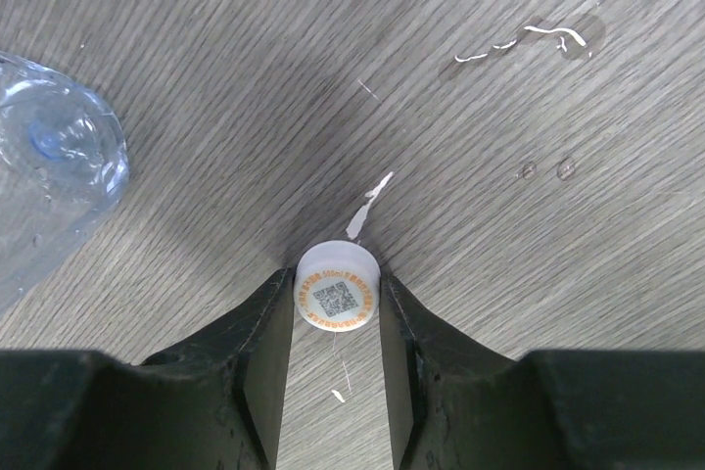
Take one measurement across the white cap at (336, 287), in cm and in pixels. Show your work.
Physical span ≈ 3.2 cm
Opposite edges: (336, 241), (336, 331)
Apparent span = 331 - 241 = 90 px
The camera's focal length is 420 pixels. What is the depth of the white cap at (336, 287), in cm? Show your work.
Depth = focal length * physical span / apparent span = 420 * 3.2 / 90 = 14.9 cm
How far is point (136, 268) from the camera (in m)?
0.156
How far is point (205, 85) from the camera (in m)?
0.123
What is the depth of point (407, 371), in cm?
8.2
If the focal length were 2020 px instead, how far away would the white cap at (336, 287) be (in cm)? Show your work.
Depth = focal length * physical span / apparent span = 2020 * 3.2 / 90 = 71.8 cm
